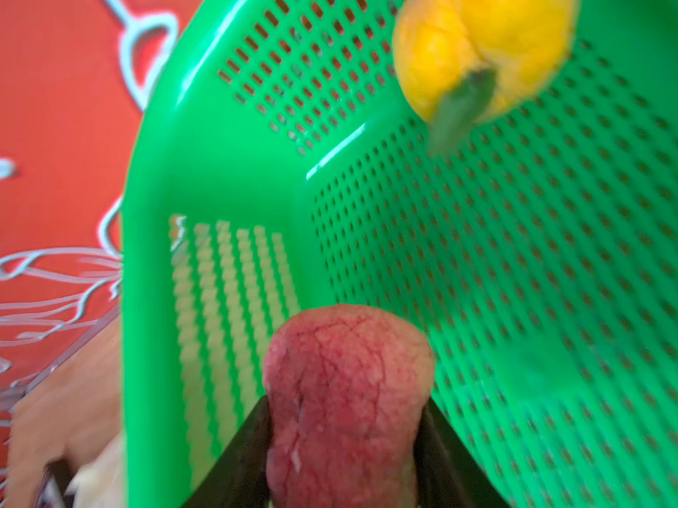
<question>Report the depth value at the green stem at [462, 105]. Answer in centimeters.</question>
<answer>Approximately 11 centimeters.</answer>
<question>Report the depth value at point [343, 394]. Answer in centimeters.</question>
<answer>Approximately 8 centimeters.</answer>
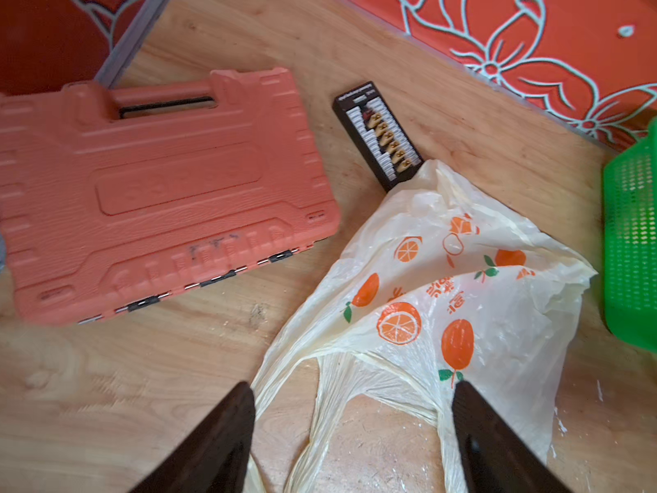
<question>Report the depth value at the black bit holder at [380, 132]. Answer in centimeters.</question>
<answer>Approximately 36 centimeters.</answer>
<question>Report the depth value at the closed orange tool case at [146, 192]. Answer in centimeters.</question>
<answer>Approximately 26 centimeters.</answer>
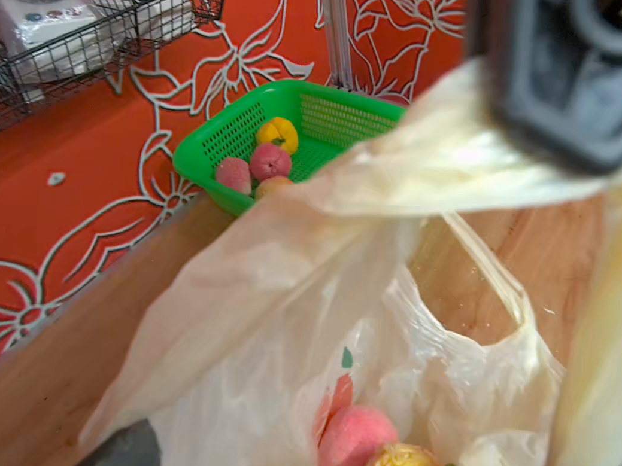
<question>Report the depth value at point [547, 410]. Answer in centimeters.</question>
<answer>Approximately 27 centimeters.</answer>
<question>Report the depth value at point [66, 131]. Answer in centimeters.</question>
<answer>Approximately 52 centimeters.</answer>
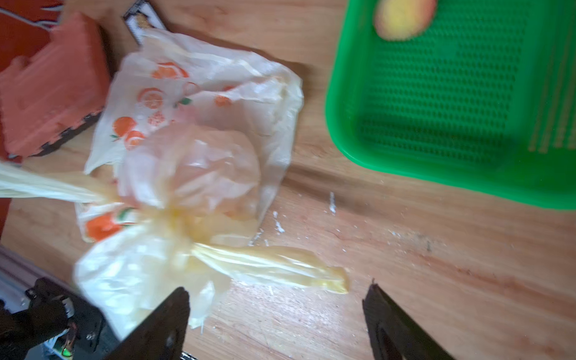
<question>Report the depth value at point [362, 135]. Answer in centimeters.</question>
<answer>Approximately 32 centimeters.</answer>
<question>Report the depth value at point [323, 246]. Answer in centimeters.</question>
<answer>Approximately 32 centimeters.</answer>
